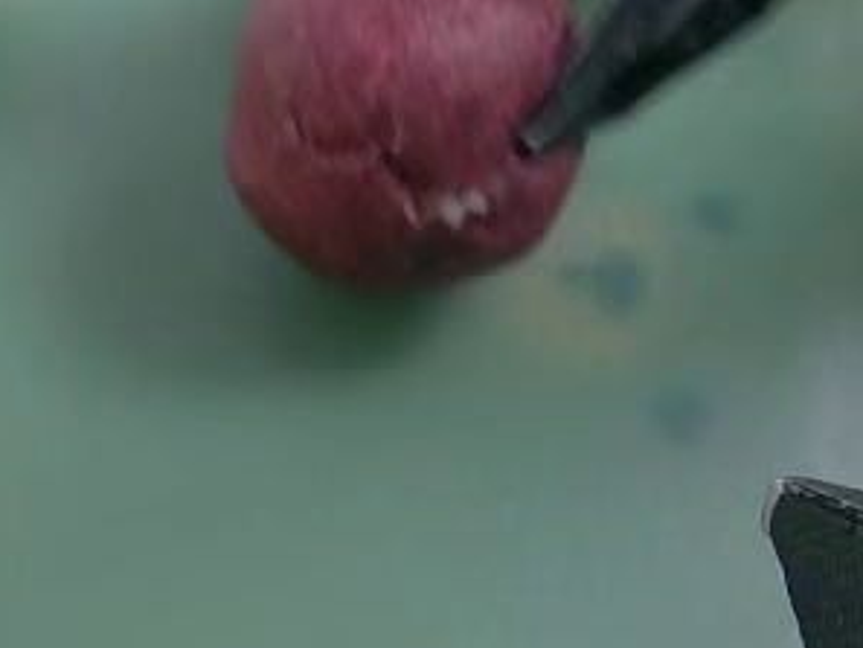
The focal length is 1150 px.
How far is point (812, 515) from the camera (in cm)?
9.4
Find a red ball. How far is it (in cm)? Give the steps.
Pixel: (411, 30)
Edge pixels: (239, 87), (550, 87)
Span in pixels = 550 - 239 = 311 px
Physical span ≈ 4.7 cm
Depth = focal length × physical span / span in pixels = 1150 × 4.7 / 311 = 17.4 cm
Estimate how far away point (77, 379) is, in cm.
19.2
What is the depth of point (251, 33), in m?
0.180
